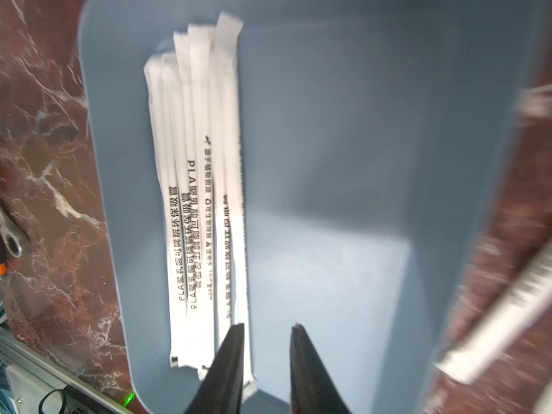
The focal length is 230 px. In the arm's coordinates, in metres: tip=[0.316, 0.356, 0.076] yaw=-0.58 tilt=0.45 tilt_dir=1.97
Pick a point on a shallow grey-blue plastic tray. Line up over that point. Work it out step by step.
Shallow grey-blue plastic tray: pixel (380, 88)
Where the gripper would land: (302, 266)
Error right in the image ~ 0.035 m
Error up in the image ~ 0.097 m
Image right, in the arm's axes = (cos(yaw), sin(yaw)) = (cos(-0.58), sin(-0.58)) = (0.836, -0.548)
Image up, in the arm's axes = (-sin(yaw), cos(yaw)) = (0.548, 0.836)
Move = error right * image right + error up * image up = 0.035 * (0.836, -0.548) + 0.097 * (0.548, 0.836) = (0.082, 0.062) m
Goal = tip + move = (0.316, 0.356) + (0.082, 0.062) = (0.398, 0.418) m
Distance to move = sqrt(0.082**2 + 0.062**2) = 0.103 m
Lined up before the move (within 0.02 m)? 0.103 >= 0.02, so no
